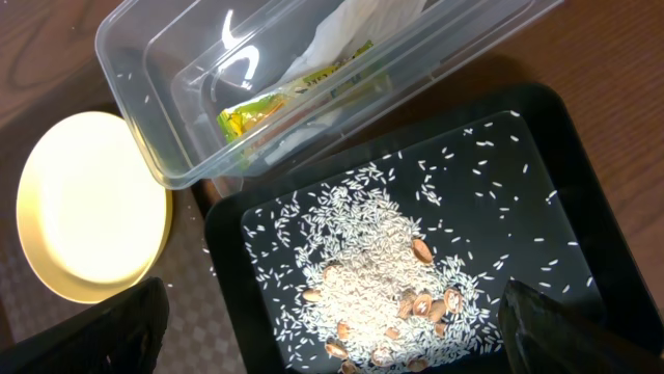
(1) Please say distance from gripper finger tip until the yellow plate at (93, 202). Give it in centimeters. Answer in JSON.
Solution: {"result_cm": 34.9}
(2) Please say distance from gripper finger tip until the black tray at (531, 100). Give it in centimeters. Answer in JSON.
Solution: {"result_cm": 21.1}
